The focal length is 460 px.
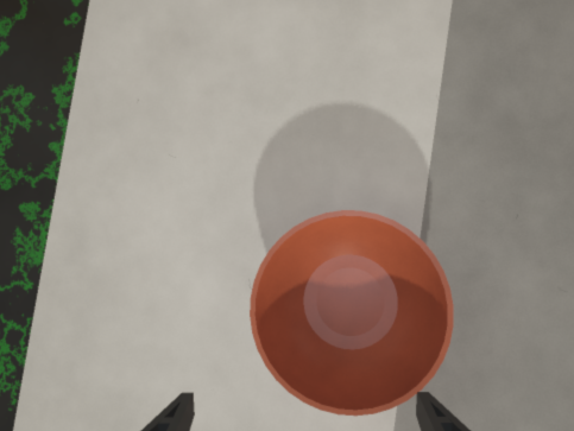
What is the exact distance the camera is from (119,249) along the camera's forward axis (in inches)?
12.17

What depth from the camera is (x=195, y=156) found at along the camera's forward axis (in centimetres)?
30.4

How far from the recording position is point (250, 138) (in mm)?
299

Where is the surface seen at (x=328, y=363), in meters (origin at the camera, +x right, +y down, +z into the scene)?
(0.025, 0.087, 0.273)

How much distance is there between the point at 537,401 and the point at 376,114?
0.196 metres

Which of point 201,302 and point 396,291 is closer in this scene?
point 396,291

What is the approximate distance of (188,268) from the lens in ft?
0.989

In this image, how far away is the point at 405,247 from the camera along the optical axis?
258mm

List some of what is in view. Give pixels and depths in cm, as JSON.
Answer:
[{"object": "bowl", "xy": [351, 312], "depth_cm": 28.1}]

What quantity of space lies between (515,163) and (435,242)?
0.223ft

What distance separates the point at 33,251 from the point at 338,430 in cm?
125.5

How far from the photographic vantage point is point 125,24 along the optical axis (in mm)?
316

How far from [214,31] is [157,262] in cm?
15.8

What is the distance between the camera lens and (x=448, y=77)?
0.282 m

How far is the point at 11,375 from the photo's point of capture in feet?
4.257

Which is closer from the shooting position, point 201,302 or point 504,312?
point 504,312

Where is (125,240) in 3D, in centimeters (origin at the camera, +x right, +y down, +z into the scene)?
(-10.6, 1.6, 30.9)
